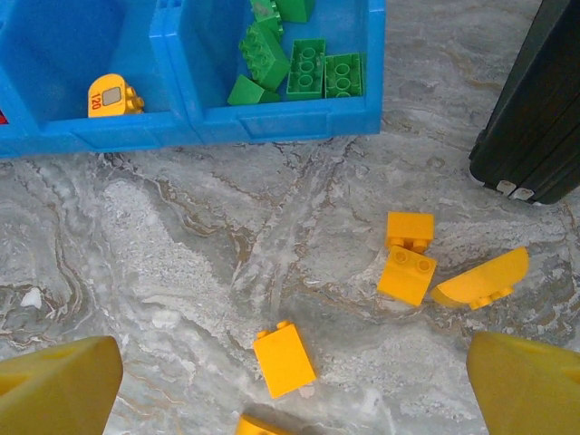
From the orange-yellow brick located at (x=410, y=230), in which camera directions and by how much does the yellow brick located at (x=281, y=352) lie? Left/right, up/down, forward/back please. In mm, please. left by 91, down by 81, back by 15
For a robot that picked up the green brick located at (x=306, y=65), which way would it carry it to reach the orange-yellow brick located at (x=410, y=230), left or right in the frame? right
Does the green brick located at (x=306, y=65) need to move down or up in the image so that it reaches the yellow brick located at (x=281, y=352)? down
